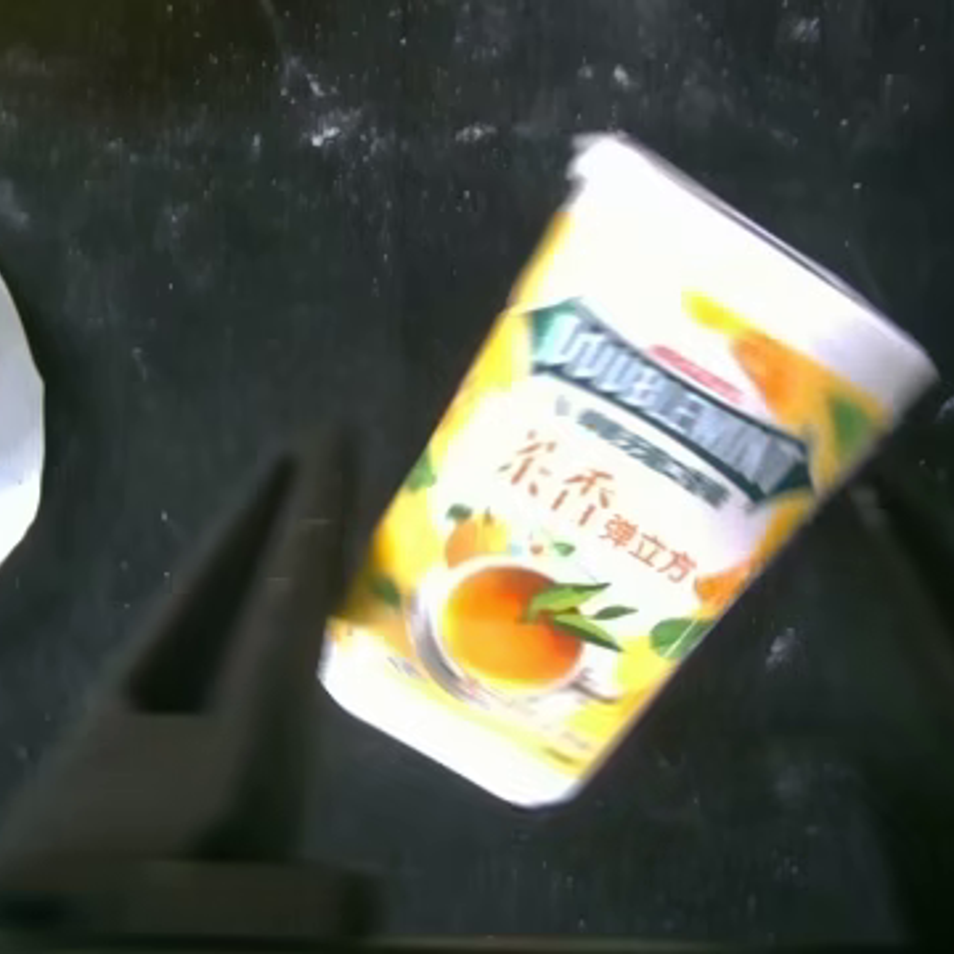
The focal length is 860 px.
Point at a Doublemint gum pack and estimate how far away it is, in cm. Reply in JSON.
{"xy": [690, 382], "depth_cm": 9.0}
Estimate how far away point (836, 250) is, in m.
0.12
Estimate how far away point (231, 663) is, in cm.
8.4
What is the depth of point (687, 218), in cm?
8.7
